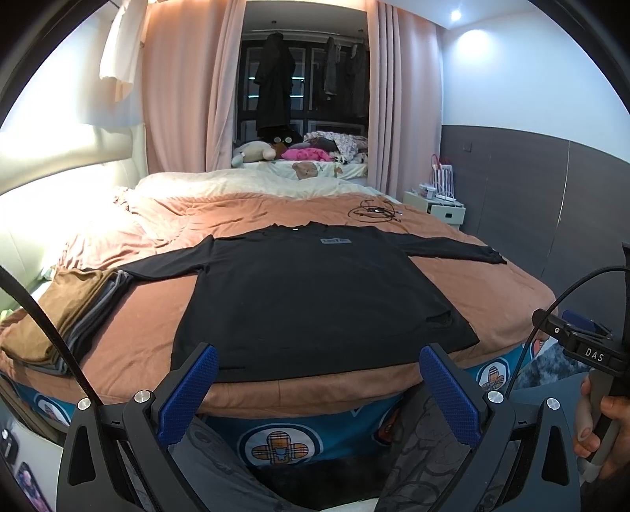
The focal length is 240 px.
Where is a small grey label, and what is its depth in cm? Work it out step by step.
Pixel: (325, 240)
Edges: (321, 241), (351, 241)
Size in pixels = 351 - 321 = 30 px
Actual size ≈ 9.9 cm
Depth = focal length * actual size / size in pixels = 240 * 9.9 / 30 = 79.2 cm
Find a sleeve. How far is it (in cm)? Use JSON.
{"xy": [414, 246], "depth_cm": 74.9}
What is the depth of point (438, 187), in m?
1.77
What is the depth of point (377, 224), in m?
0.98
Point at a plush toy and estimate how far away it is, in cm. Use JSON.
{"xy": [256, 150], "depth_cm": 169.7}
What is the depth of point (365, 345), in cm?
36.9
